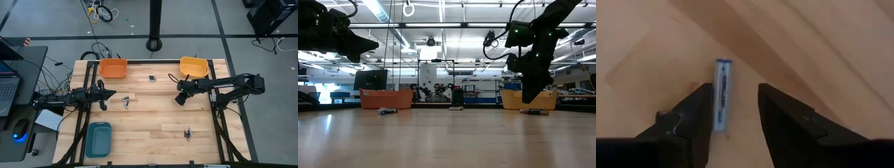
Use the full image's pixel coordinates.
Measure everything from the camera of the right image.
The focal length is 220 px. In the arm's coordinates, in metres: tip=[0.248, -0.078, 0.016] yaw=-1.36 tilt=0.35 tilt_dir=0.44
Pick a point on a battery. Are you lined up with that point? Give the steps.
Battery: pixel (722, 95)
Where the gripper would land: (734, 83)
Gap right in the image: about -0.007 m
Gap up in the image: about -0.007 m
Image right, in the arm's axes = (cos(yaw), sin(yaw)) = (cos(-1.36), sin(-1.36)) = (0.209, -0.978)
Image up, in the arm's axes = (-sin(yaw), cos(yaw)) = (0.978, 0.209)
Move = gap right * image right + gap up * image up = -0.007 * (0.209, -0.978) + (-0.007) * (0.978, 0.209) = (-0.008, 0.005) m
New position = tip + move = (0.248, -0.078) + (-0.008, 0.005) = (0.240, -0.073) m
Distance to move = sqrt((-0.008)^2 + 0.005^2) = 0.009 m
Lined up (within 0.02 m)? 0.009 < 0.02, so yes
